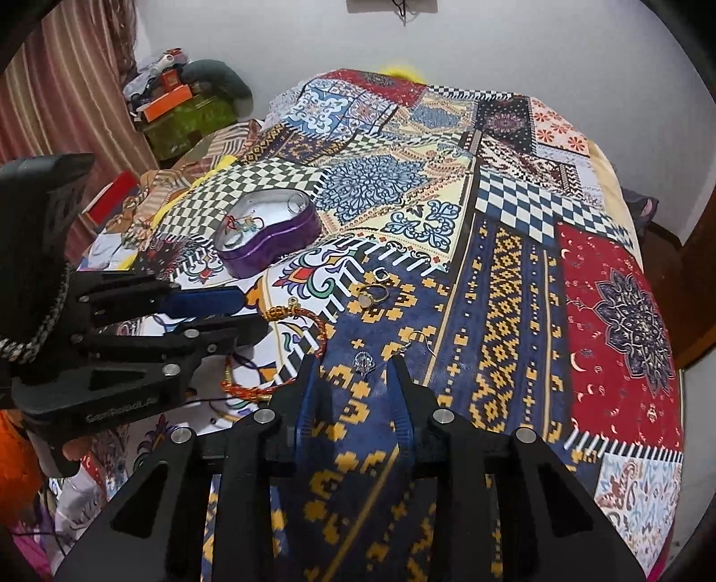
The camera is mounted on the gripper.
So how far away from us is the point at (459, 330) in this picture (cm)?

14.1 cm

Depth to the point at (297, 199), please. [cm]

24.8 cm

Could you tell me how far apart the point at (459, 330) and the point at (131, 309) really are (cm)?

19.4 cm

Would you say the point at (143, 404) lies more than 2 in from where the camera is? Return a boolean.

true

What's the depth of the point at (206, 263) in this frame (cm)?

26.6 cm

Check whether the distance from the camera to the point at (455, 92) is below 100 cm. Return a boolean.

true

